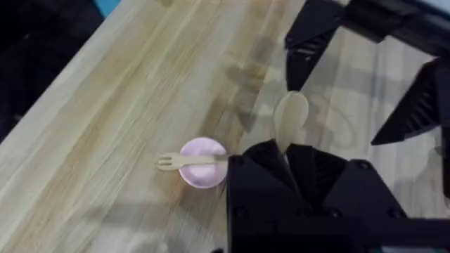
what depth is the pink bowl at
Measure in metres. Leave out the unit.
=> 0.389
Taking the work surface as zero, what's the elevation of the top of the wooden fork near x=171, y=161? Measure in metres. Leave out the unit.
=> 0.018
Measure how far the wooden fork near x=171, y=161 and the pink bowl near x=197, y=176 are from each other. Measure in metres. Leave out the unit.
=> 0.047
